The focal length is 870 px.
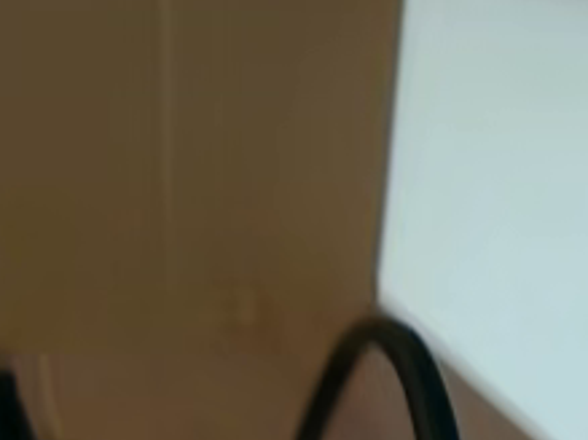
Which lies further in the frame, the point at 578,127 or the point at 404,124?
the point at 404,124

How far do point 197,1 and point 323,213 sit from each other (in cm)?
23.8

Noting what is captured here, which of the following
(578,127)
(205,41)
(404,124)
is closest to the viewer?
(578,127)

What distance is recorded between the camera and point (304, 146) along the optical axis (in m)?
0.879

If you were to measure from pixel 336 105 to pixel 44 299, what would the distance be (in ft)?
1.071

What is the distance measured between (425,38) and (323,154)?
0.152 meters

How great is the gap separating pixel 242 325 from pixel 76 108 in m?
0.255

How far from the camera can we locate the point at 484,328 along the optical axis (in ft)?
2.520

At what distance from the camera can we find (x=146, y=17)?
0.793 m

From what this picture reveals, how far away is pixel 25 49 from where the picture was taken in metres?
0.770

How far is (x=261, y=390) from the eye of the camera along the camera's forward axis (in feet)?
2.515

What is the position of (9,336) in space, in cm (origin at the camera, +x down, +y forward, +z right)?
(10.8, 83.4, -25.2)

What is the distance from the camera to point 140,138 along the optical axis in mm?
822

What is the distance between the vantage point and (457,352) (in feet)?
2.679

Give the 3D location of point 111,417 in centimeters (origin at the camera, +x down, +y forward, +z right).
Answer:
(16.1, 72.4, -14.4)

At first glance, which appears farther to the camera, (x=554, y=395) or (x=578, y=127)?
(x=554, y=395)

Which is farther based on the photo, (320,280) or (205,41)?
(320,280)

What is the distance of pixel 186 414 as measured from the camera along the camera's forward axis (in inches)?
28.76

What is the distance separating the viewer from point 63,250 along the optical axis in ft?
2.706

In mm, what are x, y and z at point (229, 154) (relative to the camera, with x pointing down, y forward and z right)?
(-60, 856, -56)

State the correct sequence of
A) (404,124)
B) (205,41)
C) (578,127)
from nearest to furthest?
(578,127)
(205,41)
(404,124)

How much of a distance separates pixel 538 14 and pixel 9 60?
0.425 meters

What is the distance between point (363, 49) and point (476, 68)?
0.147 meters
